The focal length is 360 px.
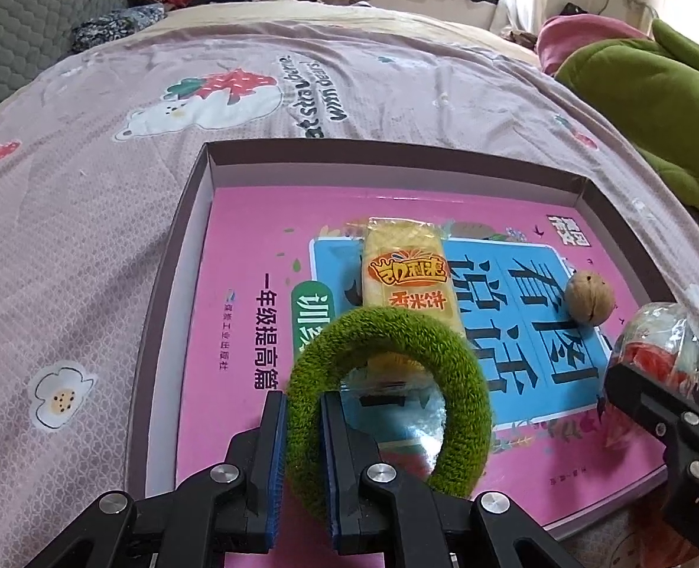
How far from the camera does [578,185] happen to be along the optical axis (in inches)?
10.04

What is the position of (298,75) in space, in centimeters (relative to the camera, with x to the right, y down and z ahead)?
(-5.1, -23.6, 36.2)

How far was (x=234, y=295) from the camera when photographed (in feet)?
0.540

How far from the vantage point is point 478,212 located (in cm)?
23.3

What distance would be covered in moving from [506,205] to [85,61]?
0.704 m

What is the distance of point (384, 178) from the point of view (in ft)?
0.758

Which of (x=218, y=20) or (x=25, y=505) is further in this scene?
(x=218, y=20)

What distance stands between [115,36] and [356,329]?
107.8 centimetres

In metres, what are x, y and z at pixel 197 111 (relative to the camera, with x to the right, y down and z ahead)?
(-0.131, -0.158, 0.282)

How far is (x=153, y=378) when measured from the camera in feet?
0.373

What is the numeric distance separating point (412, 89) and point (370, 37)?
0.270 m

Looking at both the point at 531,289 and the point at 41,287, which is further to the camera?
the point at 531,289

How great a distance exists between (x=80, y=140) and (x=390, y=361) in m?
0.318

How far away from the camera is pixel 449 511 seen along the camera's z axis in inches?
2.66

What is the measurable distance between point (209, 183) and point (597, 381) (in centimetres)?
25.0

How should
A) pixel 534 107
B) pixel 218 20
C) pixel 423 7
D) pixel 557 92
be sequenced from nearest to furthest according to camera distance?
pixel 534 107
pixel 557 92
pixel 218 20
pixel 423 7

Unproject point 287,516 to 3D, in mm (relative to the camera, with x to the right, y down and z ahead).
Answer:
(-19, 80, 106)

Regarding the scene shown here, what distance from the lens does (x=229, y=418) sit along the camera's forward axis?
0.414ft

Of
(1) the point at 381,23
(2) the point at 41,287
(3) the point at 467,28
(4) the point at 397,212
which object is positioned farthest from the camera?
(3) the point at 467,28

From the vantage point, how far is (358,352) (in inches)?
4.64

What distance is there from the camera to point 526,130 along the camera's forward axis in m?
0.357

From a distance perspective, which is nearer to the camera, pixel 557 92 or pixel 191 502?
pixel 191 502

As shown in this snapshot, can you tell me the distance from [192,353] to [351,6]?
1394mm
